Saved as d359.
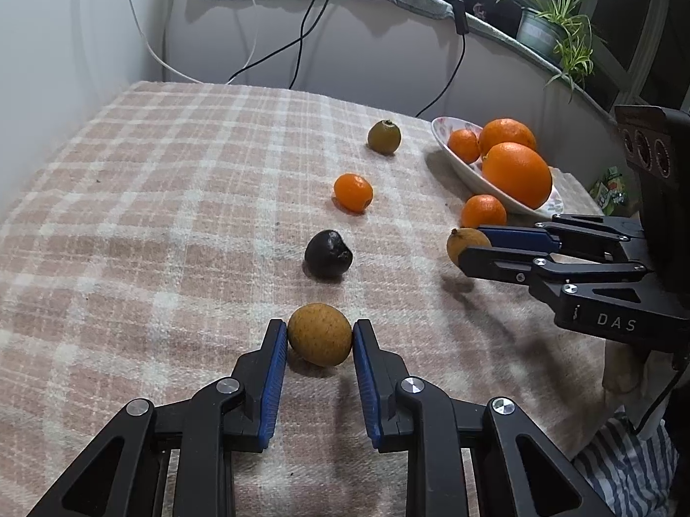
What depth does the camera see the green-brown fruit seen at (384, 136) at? 26.7 centimetres.
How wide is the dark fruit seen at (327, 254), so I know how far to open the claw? 2.5 centimetres.
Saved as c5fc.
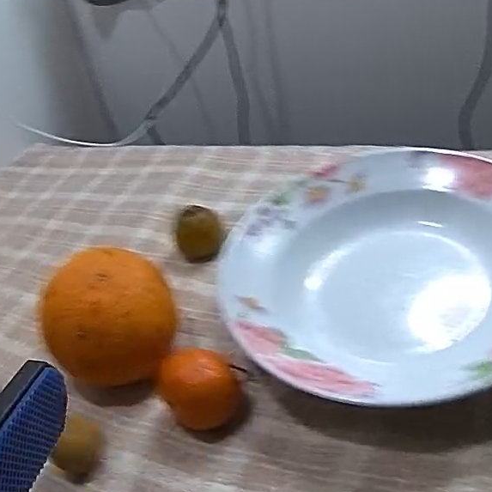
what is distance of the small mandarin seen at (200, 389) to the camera 21.2 centimetres.
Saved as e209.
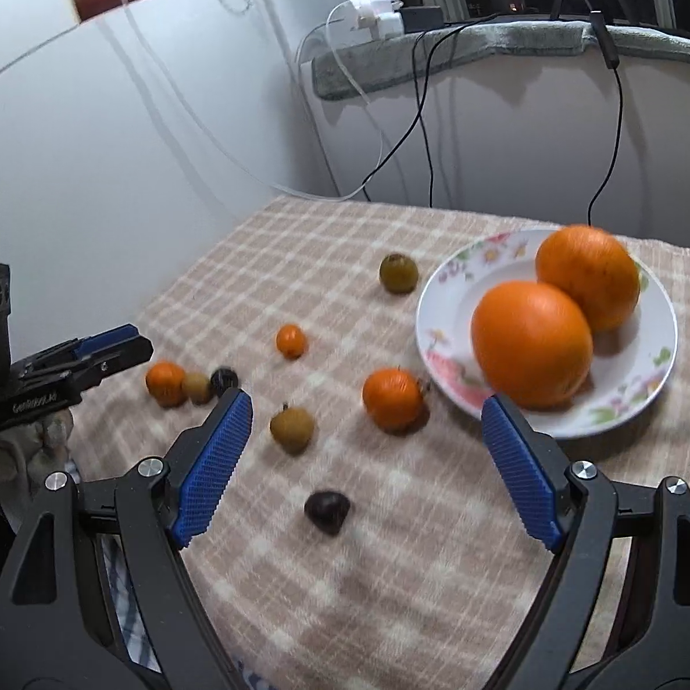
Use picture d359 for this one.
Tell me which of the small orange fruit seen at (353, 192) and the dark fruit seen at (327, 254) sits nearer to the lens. The dark fruit.
